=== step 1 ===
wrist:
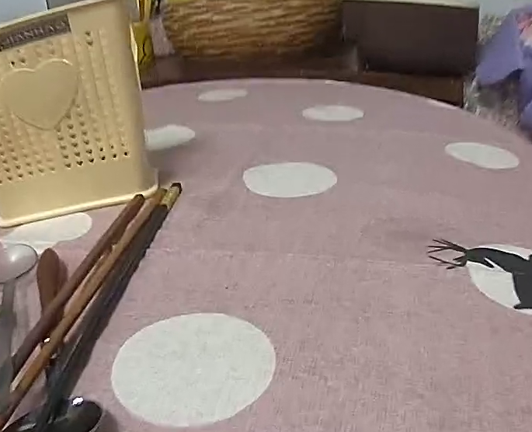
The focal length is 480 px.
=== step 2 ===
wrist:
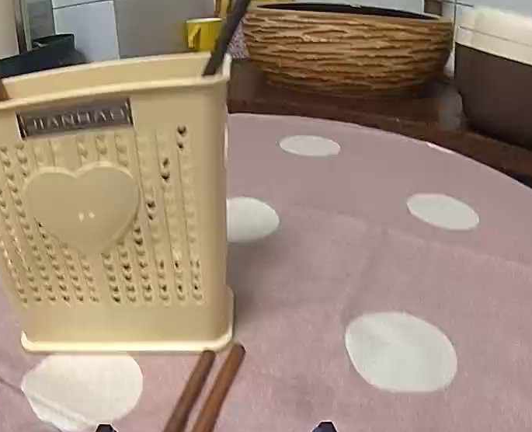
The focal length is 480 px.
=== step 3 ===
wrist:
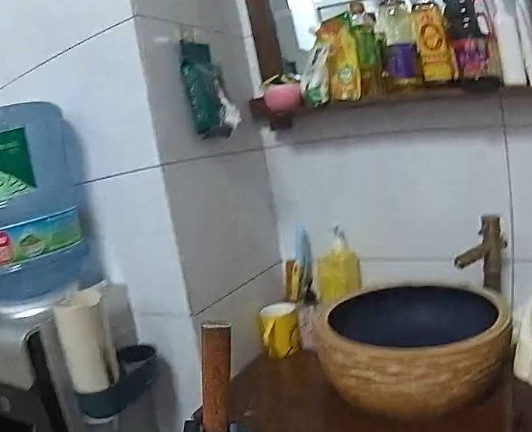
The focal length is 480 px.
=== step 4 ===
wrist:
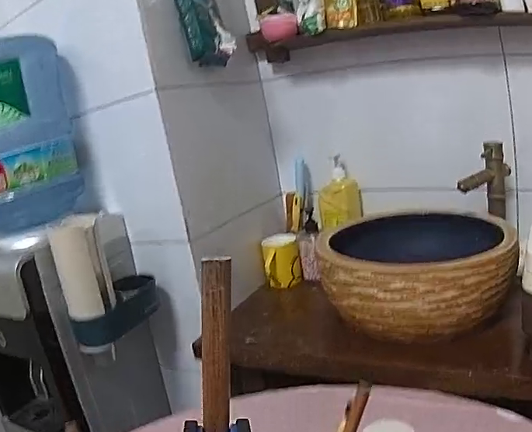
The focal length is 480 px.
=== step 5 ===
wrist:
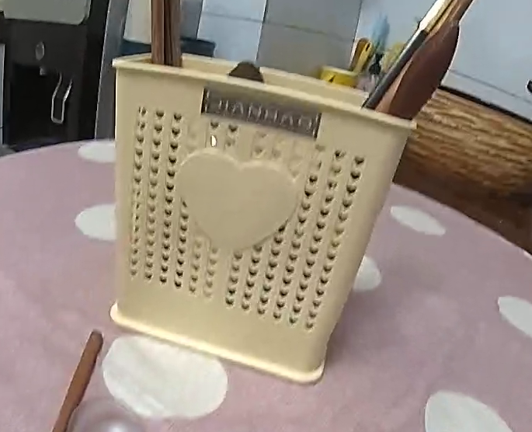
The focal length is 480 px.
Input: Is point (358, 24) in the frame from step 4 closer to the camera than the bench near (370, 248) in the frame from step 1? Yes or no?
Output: no
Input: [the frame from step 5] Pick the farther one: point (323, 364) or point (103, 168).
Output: point (103, 168)
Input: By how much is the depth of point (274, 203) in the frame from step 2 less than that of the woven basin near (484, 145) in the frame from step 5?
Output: 254 mm
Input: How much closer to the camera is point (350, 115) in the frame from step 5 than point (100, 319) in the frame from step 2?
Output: 52 mm
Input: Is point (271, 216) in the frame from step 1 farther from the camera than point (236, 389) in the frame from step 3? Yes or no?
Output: no
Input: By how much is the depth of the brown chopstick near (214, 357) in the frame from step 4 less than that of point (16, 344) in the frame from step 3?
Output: 615 mm
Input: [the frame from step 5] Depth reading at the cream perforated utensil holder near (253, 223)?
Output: 229 mm
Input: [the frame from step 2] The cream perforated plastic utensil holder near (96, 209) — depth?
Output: 215 mm
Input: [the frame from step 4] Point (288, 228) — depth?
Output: 1198 mm
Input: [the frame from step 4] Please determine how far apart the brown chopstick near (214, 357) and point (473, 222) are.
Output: 910 mm
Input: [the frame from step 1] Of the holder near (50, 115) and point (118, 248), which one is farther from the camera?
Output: the holder near (50, 115)
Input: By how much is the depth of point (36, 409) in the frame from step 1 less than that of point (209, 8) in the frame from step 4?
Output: 751 mm
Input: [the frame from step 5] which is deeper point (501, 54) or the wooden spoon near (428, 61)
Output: point (501, 54)
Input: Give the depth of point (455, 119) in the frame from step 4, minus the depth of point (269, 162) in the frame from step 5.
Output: 779 mm
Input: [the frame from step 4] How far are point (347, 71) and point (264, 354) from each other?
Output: 673 mm
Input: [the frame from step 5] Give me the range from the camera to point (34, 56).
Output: 845 mm
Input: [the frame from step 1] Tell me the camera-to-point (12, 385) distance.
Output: 166 mm
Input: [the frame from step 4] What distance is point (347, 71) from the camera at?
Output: 1080 mm
